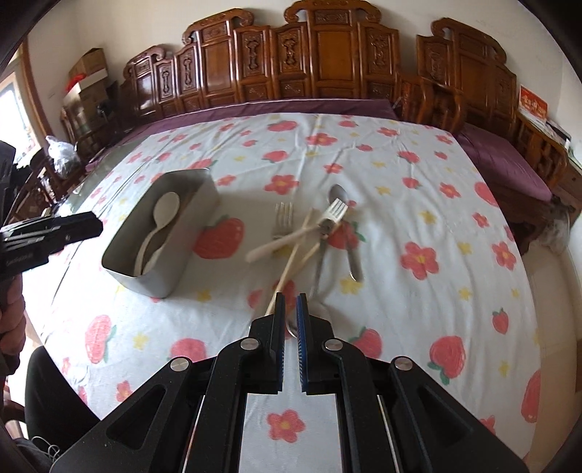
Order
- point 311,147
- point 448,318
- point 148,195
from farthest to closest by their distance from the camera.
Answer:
point 311,147
point 148,195
point 448,318

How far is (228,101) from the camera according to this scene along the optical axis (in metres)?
1.149

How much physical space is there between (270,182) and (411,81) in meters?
0.733

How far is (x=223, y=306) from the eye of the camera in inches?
9.47

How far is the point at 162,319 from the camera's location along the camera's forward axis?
234 mm

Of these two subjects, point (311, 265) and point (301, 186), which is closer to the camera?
point (311, 265)

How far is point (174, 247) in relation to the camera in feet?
0.835

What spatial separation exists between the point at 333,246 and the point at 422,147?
0.370 m

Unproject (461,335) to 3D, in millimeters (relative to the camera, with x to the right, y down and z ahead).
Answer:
(191, 100, 180)

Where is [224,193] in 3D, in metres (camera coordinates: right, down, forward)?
(-0.113, -0.090, 0.370)

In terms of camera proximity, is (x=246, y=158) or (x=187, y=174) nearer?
(x=187, y=174)

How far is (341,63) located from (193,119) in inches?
34.70

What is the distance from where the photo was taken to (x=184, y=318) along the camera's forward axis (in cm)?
23.4

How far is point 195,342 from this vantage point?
215mm

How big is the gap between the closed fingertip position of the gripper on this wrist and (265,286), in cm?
12.6

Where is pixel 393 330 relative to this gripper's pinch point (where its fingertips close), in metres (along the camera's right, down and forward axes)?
(0.105, 0.051, 0.072)

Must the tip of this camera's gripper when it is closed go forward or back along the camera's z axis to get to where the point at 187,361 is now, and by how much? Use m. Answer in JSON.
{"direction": "back", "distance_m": 0.062}

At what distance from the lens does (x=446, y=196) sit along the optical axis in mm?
312

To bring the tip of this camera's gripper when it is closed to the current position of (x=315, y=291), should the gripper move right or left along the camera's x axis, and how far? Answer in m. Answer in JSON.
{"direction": "right", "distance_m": 0.027}

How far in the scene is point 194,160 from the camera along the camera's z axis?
471 millimetres

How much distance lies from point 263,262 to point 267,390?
0.208 m

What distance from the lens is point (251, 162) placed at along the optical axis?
424 mm

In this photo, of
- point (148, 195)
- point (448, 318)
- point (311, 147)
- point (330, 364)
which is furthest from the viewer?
point (311, 147)

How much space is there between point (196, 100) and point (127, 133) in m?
0.694

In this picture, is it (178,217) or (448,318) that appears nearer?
(448,318)

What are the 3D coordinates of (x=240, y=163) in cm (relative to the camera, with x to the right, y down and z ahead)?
(-10.0, -16.5, 42.7)

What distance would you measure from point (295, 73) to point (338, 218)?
112.6cm
